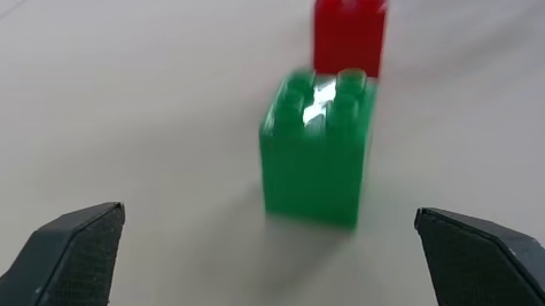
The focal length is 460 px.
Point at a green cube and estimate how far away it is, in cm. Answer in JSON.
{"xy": [314, 128], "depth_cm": 13.9}
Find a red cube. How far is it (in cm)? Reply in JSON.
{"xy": [350, 10], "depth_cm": 20.1}
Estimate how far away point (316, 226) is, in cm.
15.2
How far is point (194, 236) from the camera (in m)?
0.154
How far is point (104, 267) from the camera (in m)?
0.088
